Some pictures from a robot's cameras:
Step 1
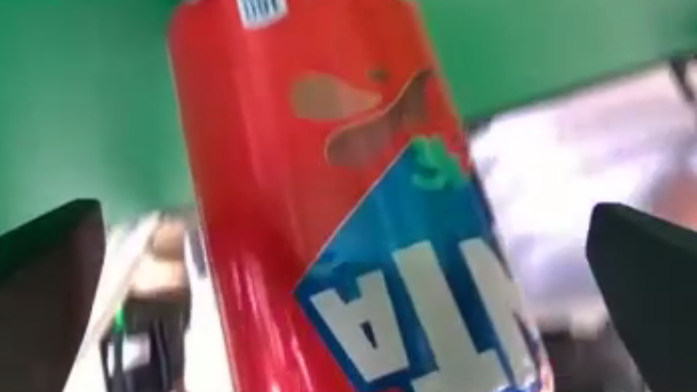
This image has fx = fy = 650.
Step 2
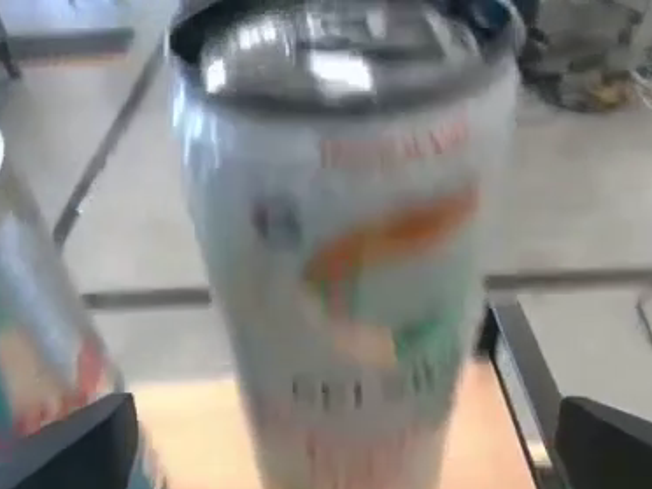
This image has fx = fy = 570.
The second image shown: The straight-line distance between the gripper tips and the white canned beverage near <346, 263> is 4 centimeters.
